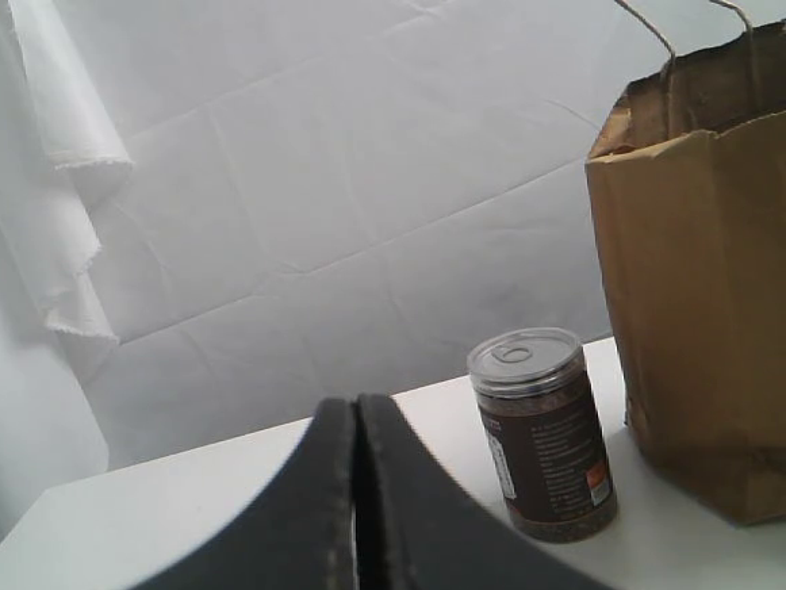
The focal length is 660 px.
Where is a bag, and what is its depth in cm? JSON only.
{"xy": [698, 284], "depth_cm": 34.3}
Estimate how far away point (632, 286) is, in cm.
38.3
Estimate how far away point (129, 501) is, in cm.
65.3
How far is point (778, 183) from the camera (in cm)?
30.3
